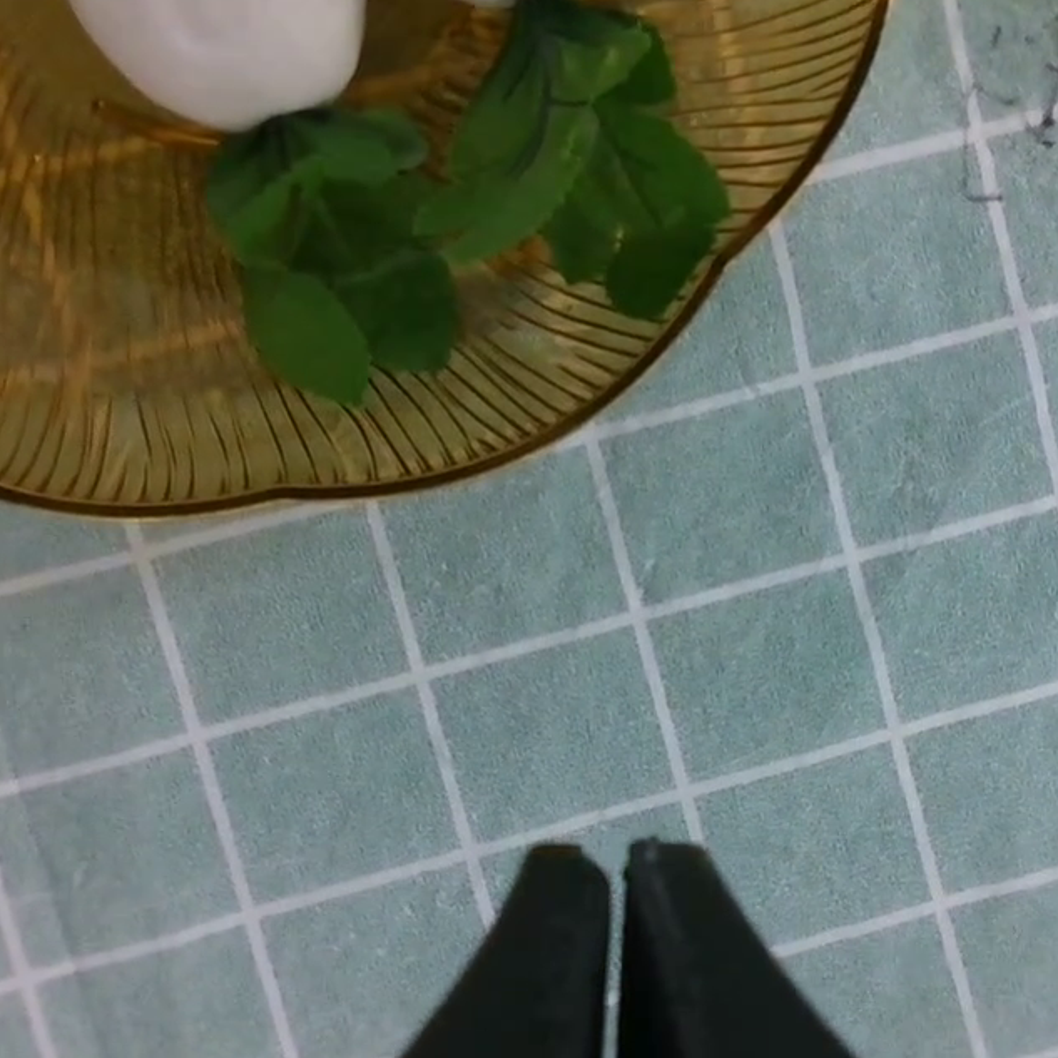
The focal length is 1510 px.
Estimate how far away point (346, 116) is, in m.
0.278
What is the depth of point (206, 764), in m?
0.311
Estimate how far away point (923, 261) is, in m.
0.315
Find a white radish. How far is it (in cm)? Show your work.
Position in the image: (228, 34)
Endpoints: (99, 46), (360, 46)
Span in pixels = 360 - 99 = 261 px
Real span ≈ 4.5 cm
Distance = focal length × real span / span in pixels = 1510 × 4.5 / 261 = 26.0 cm
